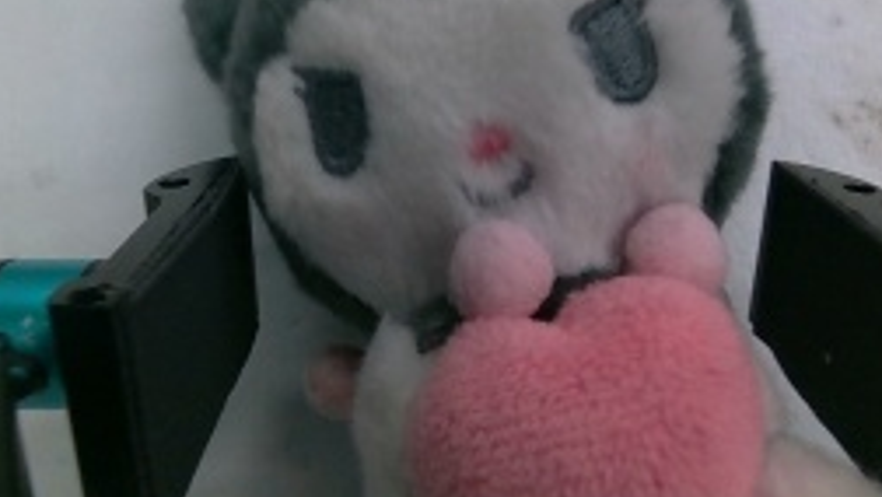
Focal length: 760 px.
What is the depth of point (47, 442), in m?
0.096
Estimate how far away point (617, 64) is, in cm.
7.2
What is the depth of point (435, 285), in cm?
7.3
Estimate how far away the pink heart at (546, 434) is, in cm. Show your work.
Actual size ≈ 2.7 cm
Opposite edges: (411, 434), (761, 434)
Size in the image = 761 - 411 = 350 px
Depth = focal length × actual size / size in the image = 760 × 2.7 / 350 = 5.9 cm
